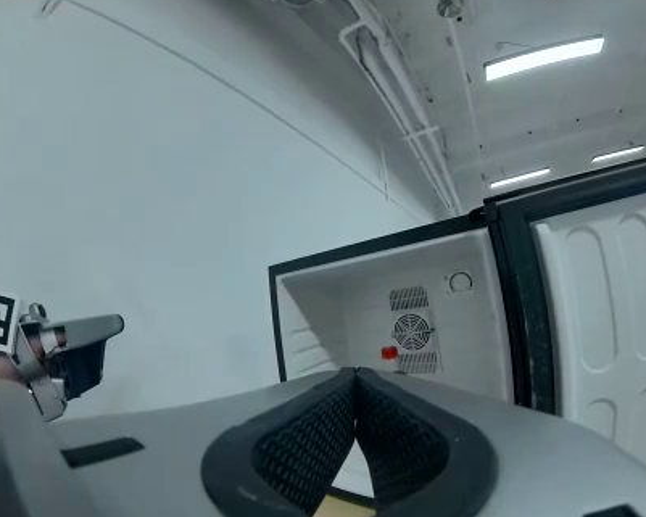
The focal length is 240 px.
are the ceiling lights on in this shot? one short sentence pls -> Yes, the ceiling lights are on.
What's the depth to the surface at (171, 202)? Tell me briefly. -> The surface at (171, 202) is at a depth of 721mm.
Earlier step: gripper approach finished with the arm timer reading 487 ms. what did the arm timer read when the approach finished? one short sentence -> The arm timer read 487 ms.
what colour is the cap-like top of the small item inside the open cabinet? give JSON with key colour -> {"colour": "red"}
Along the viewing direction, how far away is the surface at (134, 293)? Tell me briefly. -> The surface at (134, 293) sits 597mm from the camera.
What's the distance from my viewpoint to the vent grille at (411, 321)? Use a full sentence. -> The vent grille at (411, 321) appears at a camera distance of 509mm.
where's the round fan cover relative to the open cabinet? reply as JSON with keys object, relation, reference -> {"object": "round fan cover", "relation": "on the inside back wall of", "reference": "open cabinet"}
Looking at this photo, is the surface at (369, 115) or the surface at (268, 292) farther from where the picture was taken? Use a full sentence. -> Depth comparison of the surface at (369, 115) and the surface at (268, 292): the farther is the surface at (369, 115).
